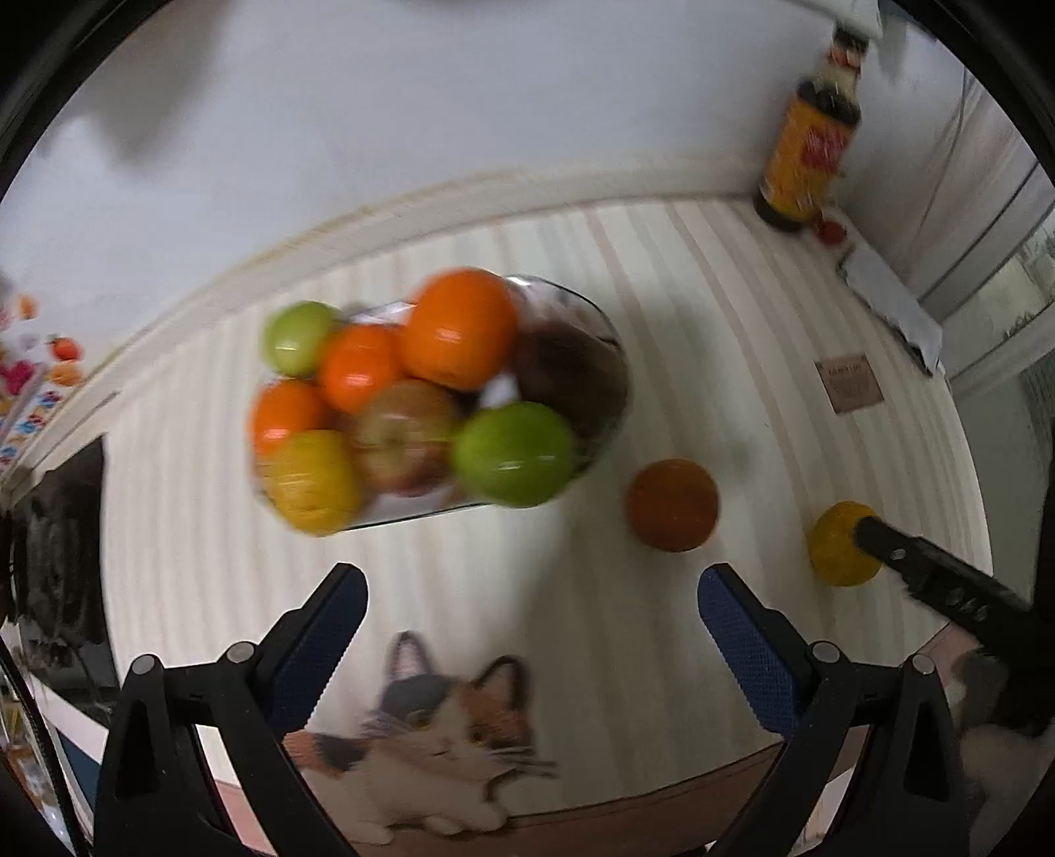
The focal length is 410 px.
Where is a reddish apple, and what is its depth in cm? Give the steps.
Location: (404, 432)
Edges: (391, 493), (415, 380)
Apparent span = sqrt((415 - 391)^2 + (493 - 380)^2) = 116 px
Real span ≈ 6.2 cm
Depth = focal length * real span / apparent span = 410 * 6.2 / 116 = 21.9 cm
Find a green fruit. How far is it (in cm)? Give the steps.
Location: (514, 453)
Edges: (452, 454), (574, 454)
Apparent span = 574 - 452 = 122 px
Real span ≈ 6.0 cm
Depth = focal length * real span / apparent span = 410 * 6.0 / 122 = 20.2 cm
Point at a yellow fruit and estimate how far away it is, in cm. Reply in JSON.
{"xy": [837, 560], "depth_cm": 19.4}
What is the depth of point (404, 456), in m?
0.20
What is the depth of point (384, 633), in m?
0.24
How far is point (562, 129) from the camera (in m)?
0.26
